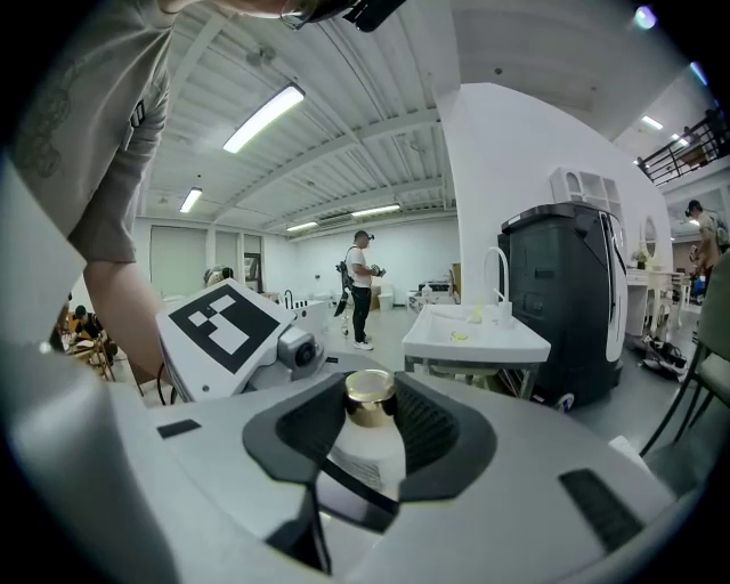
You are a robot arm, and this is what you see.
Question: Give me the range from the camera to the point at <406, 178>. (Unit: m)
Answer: 2.98m, roughly.

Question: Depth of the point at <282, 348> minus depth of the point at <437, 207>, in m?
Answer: I'd say -3.96m.

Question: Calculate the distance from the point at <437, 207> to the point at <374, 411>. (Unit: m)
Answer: The distance is about 4.95m.

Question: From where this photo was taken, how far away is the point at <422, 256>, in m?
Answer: It's 4.51m away.

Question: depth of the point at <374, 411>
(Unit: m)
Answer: Depth: 0.09m.

